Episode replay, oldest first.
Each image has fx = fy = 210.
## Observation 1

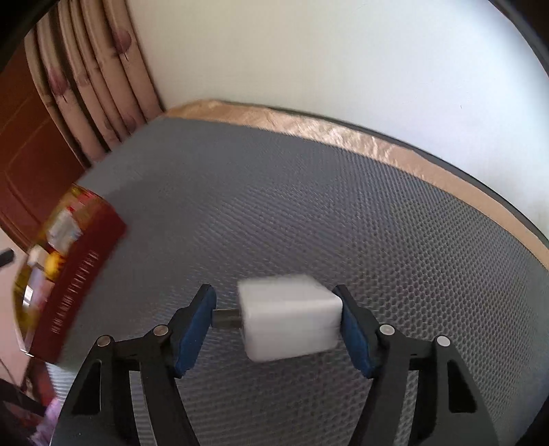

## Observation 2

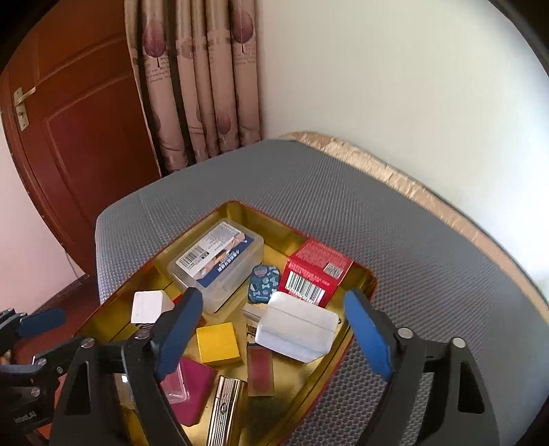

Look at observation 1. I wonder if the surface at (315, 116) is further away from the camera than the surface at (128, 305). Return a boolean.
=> true
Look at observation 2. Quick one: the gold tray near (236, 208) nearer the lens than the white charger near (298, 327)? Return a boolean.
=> false
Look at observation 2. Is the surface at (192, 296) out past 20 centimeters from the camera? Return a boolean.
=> false
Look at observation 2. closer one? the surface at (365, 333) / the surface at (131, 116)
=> the surface at (365, 333)
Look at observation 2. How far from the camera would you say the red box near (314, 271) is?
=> 15.3 centimeters
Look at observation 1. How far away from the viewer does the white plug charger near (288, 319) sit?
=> 9.0 centimeters
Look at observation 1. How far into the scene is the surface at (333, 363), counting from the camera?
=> 11.8 centimeters
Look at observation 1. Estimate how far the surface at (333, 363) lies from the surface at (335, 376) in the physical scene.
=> 1.0 centimeters
